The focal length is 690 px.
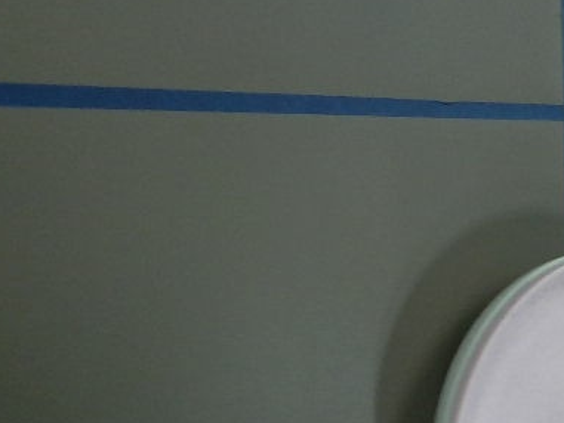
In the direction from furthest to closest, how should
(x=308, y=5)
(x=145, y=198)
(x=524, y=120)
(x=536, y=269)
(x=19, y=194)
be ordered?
(x=524, y=120), (x=536, y=269), (x=308, y=5), (x=145, y=198), (x=19, y=194)

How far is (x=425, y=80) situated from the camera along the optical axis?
0.380 m

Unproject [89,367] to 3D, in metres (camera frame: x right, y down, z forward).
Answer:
(-0.086, 0.070, 0.318)

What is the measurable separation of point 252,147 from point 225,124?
0.017 metres

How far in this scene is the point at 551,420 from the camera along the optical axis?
16.13 inches

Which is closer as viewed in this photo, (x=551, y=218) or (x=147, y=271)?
(x=147, y=271)

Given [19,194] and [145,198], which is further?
[145,198]

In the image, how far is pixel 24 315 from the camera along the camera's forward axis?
30.6cm

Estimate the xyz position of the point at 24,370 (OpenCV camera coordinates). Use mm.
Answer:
(-111, 68, 307)

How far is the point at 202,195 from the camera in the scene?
334 millimetres

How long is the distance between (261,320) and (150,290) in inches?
2.30

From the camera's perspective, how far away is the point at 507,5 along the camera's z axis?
40.0 centimetres

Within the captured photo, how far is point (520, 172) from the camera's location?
0.411 meters

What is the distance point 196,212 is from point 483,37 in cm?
19.9

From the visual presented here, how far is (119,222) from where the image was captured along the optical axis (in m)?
0.319

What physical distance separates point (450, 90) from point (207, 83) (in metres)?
0.144

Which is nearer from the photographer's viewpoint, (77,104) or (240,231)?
(77,104)

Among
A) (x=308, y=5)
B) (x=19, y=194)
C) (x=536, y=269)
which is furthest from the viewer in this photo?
(x=536, y=269)

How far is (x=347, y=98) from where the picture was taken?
362mm

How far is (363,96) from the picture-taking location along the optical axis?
36.6cm

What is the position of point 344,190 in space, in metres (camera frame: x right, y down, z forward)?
(0.033, -0.011, 0.364)

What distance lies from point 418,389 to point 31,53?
0.265 m

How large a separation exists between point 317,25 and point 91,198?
0.469 ft
